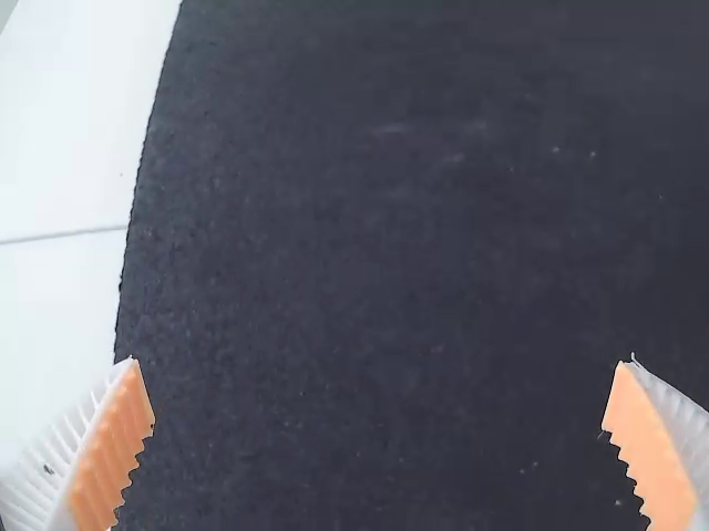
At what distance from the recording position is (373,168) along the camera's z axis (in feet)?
1.279

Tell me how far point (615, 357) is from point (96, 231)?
363mm

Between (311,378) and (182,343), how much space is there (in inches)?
3.31

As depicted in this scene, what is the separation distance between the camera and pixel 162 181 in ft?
1.304

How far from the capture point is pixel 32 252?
400mm

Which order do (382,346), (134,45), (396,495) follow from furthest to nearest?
(134,45), (382,346), (396,495)

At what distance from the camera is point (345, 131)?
40.3cm

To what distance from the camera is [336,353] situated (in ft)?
1.135

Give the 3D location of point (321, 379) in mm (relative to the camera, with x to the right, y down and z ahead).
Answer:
(-34, 58, 340)

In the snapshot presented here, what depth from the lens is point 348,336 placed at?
34.9cm

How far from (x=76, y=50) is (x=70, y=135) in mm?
112

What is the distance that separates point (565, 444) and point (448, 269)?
0.410ft

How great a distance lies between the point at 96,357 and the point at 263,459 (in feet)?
0.457

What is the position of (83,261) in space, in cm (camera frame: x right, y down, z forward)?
(-21.6, -1.1, 39.5)

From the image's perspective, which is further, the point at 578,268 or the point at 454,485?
the point at 578,268

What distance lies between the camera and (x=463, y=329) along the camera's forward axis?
34.7 centimetres

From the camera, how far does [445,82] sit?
0.415 metres

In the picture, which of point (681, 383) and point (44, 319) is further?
point (44, 319)

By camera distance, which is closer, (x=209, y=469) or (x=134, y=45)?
(x=209, y=469)

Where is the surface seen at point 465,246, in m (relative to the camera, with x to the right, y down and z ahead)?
(0.050, -0.018, 0.366)

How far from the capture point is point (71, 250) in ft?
1.309

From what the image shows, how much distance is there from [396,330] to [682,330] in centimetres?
17.9

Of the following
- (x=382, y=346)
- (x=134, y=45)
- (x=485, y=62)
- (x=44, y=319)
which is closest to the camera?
(x=382, y=346)
